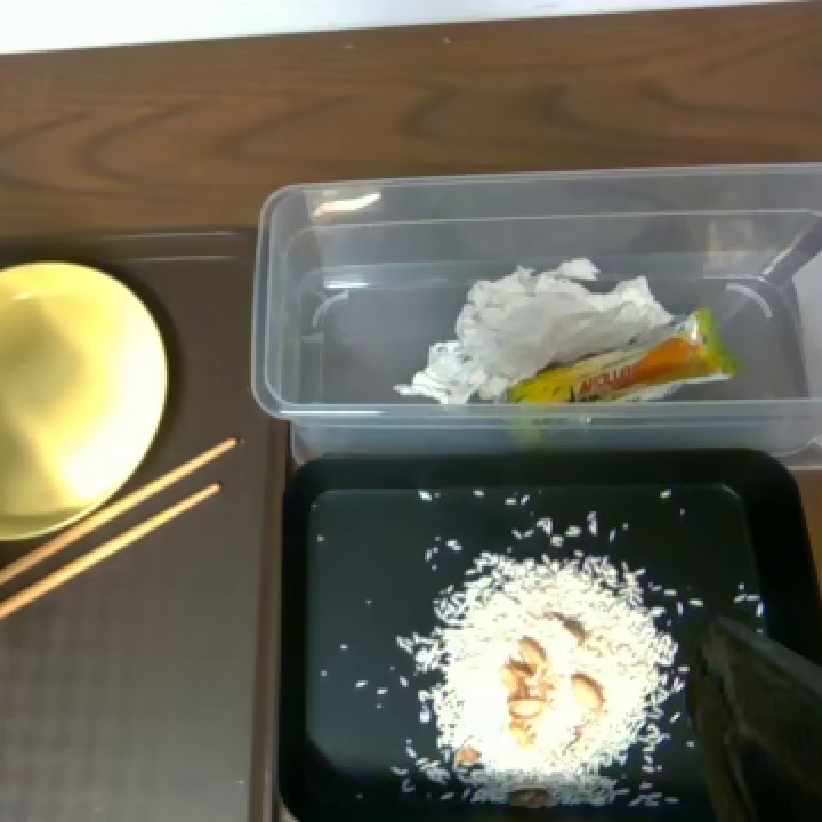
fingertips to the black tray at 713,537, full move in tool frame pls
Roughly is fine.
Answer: right: 22 centimetres, down: 16 centimetres and forward: 27 centimetres
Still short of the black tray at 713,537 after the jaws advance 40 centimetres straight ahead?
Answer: no
